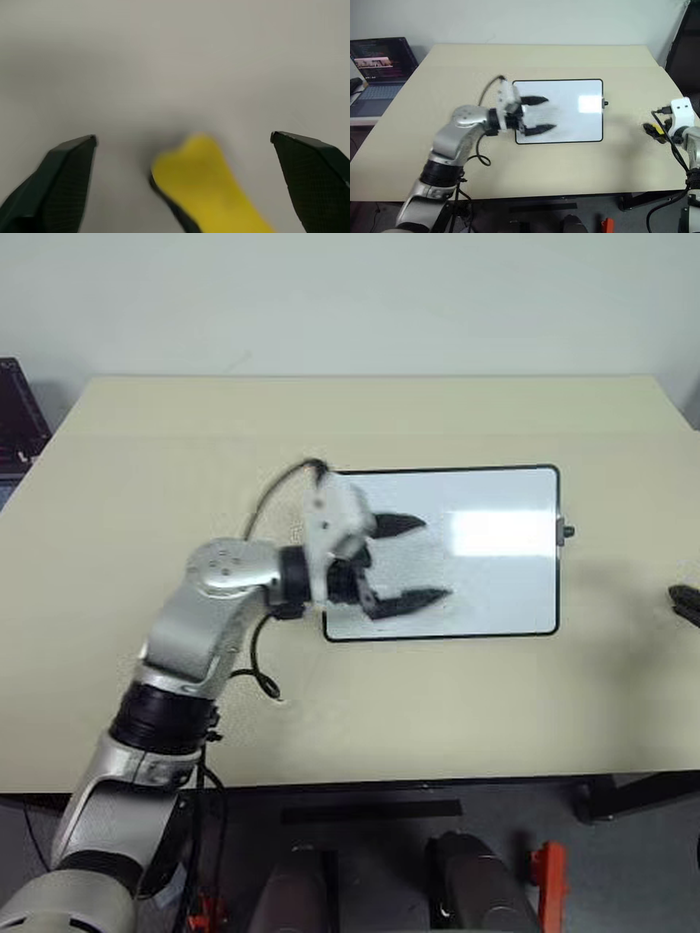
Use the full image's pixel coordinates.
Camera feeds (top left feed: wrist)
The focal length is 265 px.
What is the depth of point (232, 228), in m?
0.131
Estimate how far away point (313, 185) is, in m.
0.076
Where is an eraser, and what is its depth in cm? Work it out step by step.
Pixel: (216, 208)
Endpoints: (184, 231), (243, 191)
Span in pixels = √((243 - 184)² + (231 - 191)²) = 71 px
Actual span ≈ 3.7 cm
Distance from the camera = focal length × actual span / span in pixels = 265 × 3.7 / 71 = 13.8 cm
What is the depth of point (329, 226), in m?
0.069
